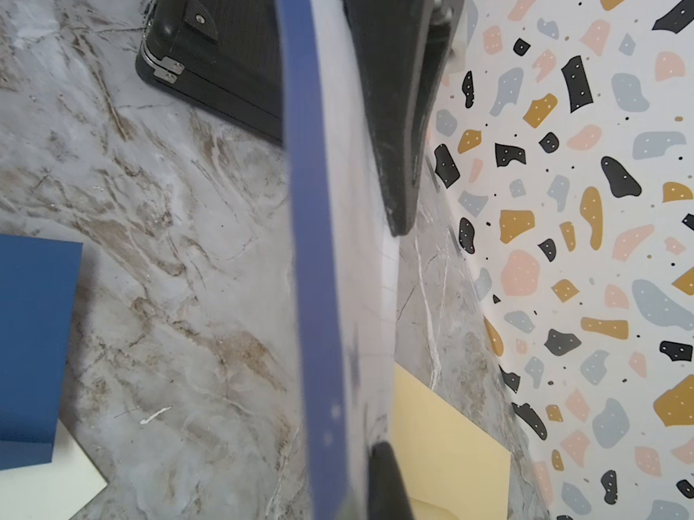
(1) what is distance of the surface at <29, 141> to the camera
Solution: about 261 mm
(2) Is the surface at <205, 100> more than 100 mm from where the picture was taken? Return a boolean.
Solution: true
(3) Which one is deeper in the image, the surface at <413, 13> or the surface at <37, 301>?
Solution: the surface at <37, 301>
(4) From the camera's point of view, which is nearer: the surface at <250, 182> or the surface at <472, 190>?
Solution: the surface at <250, 182>
